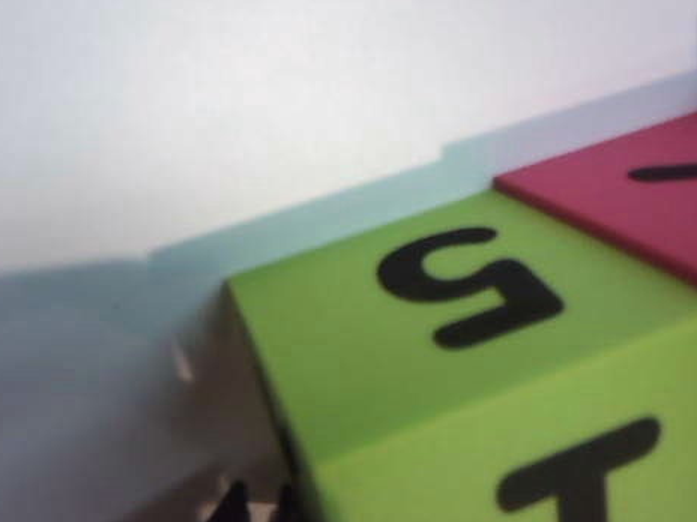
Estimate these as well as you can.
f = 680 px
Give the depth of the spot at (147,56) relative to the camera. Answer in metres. roughly 0.096 metres
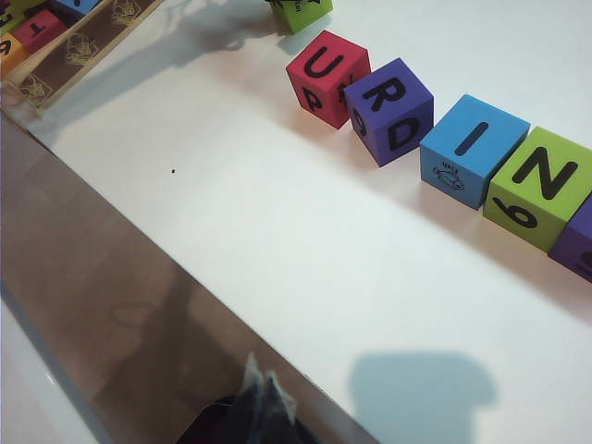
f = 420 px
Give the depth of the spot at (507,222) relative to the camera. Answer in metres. roughly 0.293 metres
